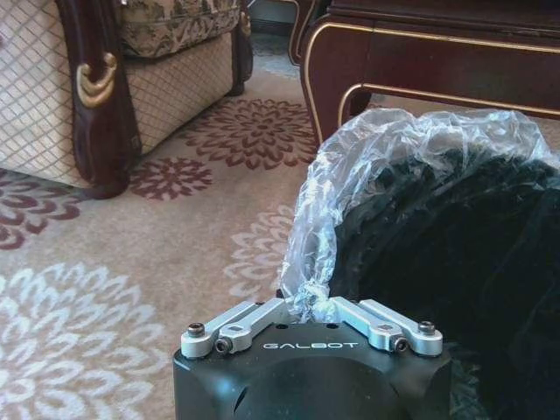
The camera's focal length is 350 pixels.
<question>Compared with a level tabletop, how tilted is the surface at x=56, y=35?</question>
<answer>Approx. 88 deg.</answer>
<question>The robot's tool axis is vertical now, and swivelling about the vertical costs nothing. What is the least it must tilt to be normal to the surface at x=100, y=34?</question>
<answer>Approx. 88 deg.</answer>
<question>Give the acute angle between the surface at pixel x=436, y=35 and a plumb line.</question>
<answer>Approx. 0 deg.</answer>
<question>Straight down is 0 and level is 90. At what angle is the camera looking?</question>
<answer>Approx. 53 deg.</answer>
